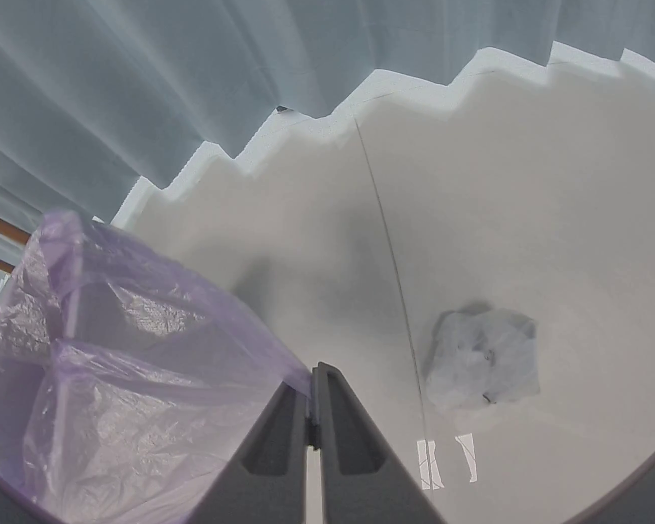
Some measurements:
Distance from the surface at (376, 58) to the surface at (153, 40) in m?
Approximately 0.362 meters

Could you work out the distance between the surface at (430, 17) and the surface at (344, 237) in m?
Approximately 0.331 meters

Assess if the surface at (455, 28) is at a larger distance from the camera than the surface at (376, 58). Write 1 for yes and 0 for no.
0

What distance is the surface at (153, 40) from the camera at in m?
Approximately 0.219 meters

